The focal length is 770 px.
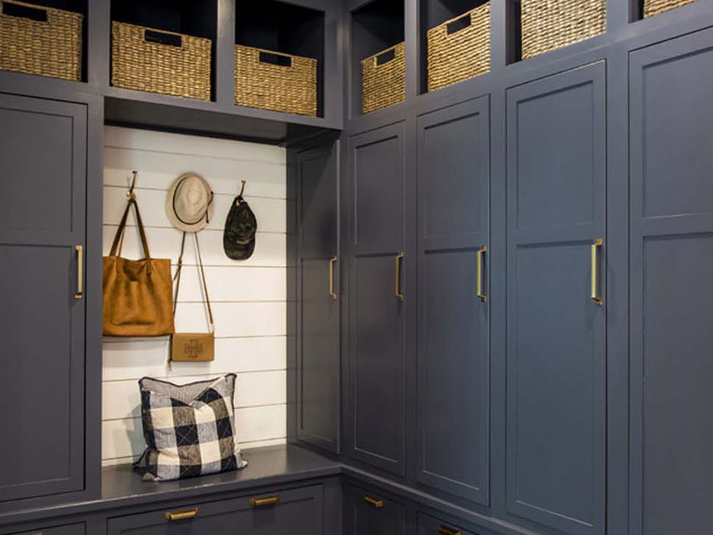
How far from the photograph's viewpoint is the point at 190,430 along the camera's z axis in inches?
131

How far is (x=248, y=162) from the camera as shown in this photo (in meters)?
3.85

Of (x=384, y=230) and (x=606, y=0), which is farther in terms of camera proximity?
(x=384, y=230)

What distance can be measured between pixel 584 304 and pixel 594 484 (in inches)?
21.3

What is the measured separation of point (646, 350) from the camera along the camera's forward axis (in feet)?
6.92

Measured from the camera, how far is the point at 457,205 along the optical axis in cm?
284

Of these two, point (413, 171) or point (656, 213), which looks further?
point (413, 171)

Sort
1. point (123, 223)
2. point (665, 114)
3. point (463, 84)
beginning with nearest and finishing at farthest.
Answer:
point (665, 114) < point (463, 84) < point (123, 223)

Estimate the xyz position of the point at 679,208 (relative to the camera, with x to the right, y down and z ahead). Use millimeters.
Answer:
(875, -161, 2018)

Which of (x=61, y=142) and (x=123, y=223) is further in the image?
(x=123, y=223)

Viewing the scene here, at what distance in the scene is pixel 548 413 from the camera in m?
2.44

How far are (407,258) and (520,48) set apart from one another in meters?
0.92

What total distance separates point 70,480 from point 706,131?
2.49 metres

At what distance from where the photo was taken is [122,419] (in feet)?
11.5

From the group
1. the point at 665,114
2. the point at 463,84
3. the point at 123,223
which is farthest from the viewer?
the point at 123,223

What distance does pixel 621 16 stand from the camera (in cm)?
221

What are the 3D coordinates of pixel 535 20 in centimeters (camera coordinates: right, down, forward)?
(61, -85, 258)

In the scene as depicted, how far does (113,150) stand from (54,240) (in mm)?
736

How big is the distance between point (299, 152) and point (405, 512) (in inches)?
70.8

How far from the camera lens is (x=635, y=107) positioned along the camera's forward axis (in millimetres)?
2147

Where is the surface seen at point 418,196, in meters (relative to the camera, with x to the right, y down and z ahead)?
(0.25, -0.28, 3.04)

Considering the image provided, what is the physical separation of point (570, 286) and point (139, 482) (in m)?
1.96

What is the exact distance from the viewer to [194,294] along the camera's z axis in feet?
12.1
